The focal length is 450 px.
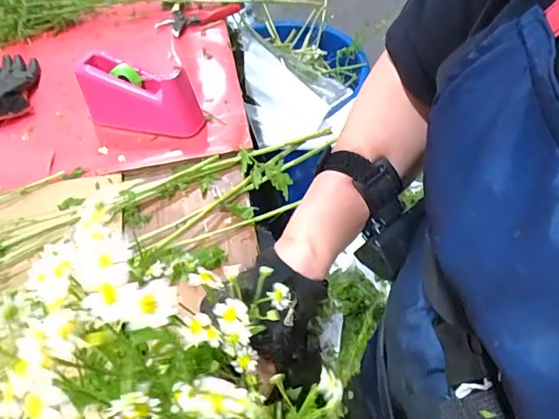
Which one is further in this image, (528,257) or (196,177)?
(196,177)

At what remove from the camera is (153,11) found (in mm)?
1046

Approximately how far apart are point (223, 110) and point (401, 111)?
500 millimetres

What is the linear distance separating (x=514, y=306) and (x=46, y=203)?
68.6 centimetres

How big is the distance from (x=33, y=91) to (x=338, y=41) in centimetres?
95.9

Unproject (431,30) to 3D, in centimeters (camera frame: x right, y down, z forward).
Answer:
(11.5, -13.5, 33.6)

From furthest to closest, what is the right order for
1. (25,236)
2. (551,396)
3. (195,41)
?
(195,41), (25,236), (551,396)

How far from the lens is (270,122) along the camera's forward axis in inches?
43.68

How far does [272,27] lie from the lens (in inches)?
54.38

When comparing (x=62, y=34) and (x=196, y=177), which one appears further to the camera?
(x=62, y=34)

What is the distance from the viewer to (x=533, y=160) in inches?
6.82

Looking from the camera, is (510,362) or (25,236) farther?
(25,236)

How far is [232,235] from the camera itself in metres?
0.63

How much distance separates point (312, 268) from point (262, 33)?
48.92 inches

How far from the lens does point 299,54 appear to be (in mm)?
1332

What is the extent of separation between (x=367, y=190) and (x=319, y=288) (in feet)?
0.29

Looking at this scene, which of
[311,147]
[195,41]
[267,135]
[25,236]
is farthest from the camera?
[267,135]

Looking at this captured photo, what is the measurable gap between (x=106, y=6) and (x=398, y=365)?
3.401ft

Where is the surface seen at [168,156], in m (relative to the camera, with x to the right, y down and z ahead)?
(-0.185, -0.088, 0.741)

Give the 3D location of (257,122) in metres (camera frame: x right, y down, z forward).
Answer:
(-0.053, -0.211, 1.081)

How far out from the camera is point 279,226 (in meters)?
0.65

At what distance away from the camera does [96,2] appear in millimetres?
1017

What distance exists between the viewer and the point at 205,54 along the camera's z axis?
3.144 feet
